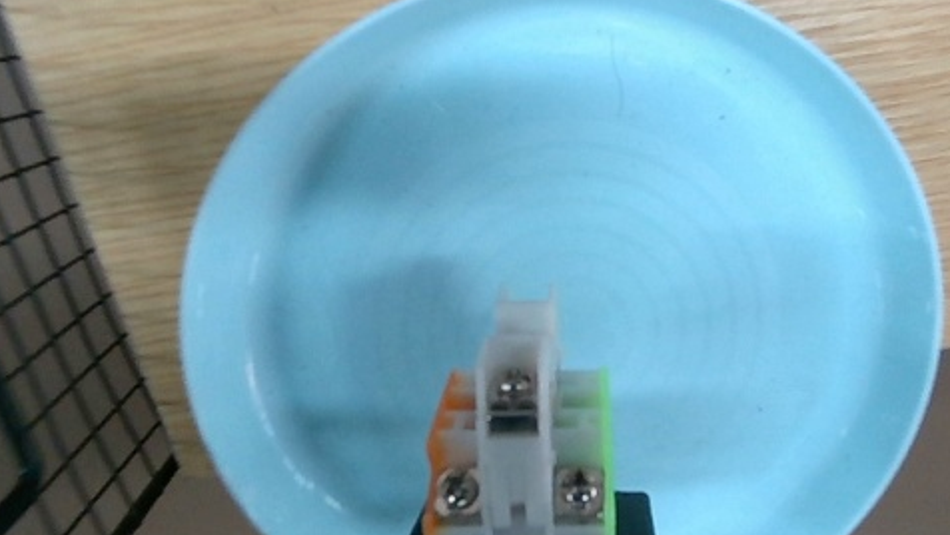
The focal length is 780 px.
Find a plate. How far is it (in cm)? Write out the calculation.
Location: (639, 200)
Edges: (186, 256), (943, 305)
Span in the image = √((943 - 186)² + (305 - 256)²) = 759 px
True span ≈ 18.7 cm
Distance from the camera = focal length × true span / span in the image = 780 × 18.7 / 759 = 19.2 cm
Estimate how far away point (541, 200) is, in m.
0.20
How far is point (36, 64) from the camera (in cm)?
17.9
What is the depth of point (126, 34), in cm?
17.8
